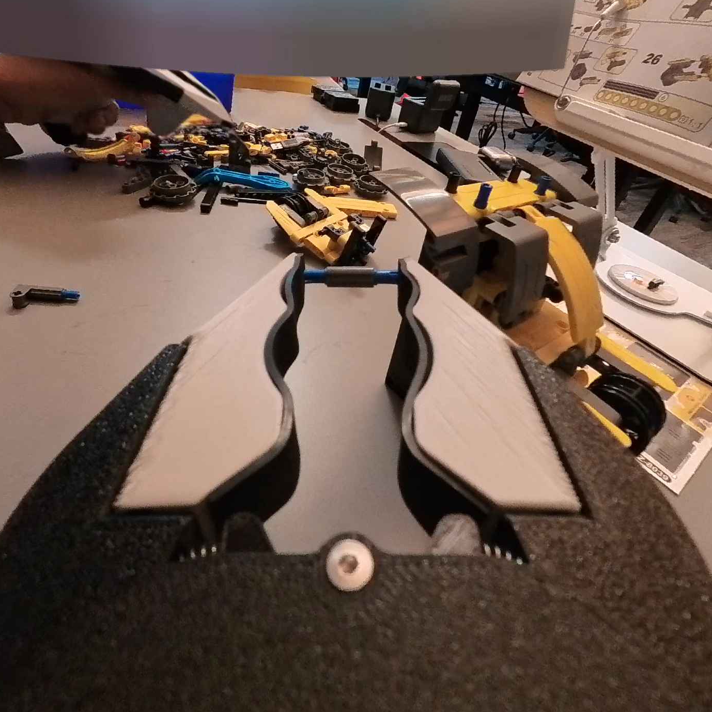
Along the camera's viewing axis, pixel (x=161, y=230) is 327 mm out.
Between pixel (x=661, y=154) and pixel (x=589, y=86), the nearer to the camera turns out to be pixel (x=661, y=154).
Between pixel (x=623, y=300) and pixel (x=65, y=328), the one that comes first in depth is pixel (x=65, y=328).
Pixel (x=313, y=430) and pixel (x=498, y=514) are 162 mm apart.
The camera sees pixel (x=498, y=514) at a depth of 67 mm.
The vector from pixel (x=161, y=230) to pixel (x=623, y=300) has a length of 408 mm.
The camera sees pixel (x=313, y=430) at a depth of 222 mm.
